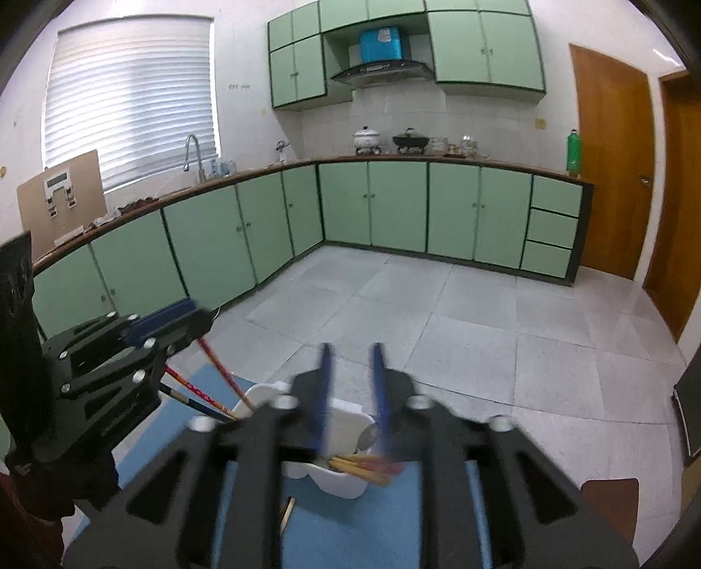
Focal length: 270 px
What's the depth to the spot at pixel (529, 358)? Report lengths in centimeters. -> 104.2 centimeters.
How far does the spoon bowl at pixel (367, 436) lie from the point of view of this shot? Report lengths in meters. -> 0.223 meters.
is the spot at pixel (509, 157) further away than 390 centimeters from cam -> No.
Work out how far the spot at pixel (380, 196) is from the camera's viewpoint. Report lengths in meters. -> 1.970 meters.
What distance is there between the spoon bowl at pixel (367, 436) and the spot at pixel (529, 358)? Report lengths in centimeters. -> 118.3 centimeters.
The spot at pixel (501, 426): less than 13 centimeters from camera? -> Yes.
